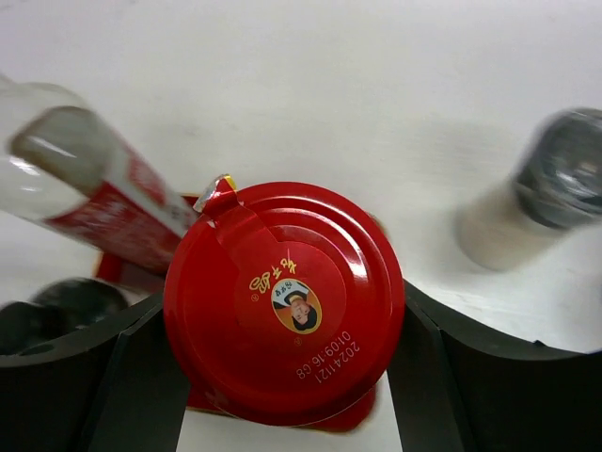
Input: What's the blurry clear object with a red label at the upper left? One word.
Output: Bottle
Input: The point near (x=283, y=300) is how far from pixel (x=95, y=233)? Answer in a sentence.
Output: I'd say 0.146 m.
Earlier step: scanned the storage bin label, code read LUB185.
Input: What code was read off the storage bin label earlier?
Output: The bin label code was LUB185.
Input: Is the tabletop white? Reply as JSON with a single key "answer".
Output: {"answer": "yes"}
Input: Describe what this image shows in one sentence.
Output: A gripper's black fingers are around a container with a shiny red lid, with a blurry clear bottle and a shaker-like container nearby on a white surface.
